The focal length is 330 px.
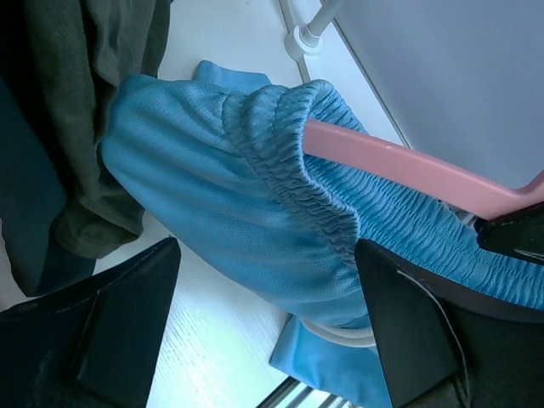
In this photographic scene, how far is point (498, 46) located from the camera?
507mm

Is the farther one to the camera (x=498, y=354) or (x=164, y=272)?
(x=164, y=272)

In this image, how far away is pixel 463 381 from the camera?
71 mm

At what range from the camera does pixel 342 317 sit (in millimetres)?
229

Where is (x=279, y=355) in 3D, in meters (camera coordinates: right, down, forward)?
(0.007, 0.178, 0.394)

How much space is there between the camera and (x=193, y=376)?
0.352m

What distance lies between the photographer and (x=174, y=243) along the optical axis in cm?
14.7

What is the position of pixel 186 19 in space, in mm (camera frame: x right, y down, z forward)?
(-122, -264, 463)

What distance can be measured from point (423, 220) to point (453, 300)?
116mm

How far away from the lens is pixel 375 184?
0.178 meters

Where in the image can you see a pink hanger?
(408, 162)

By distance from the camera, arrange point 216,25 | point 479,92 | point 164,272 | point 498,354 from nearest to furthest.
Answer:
point 498,354, point 164,272, point 216,25, point 479,92

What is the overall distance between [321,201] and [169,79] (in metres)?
0.356

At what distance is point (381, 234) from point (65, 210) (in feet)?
0.874

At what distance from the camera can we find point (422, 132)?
2.144ft

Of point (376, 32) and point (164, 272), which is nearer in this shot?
point (164, 272)

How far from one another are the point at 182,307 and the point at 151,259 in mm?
271

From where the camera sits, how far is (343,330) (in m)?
0.249
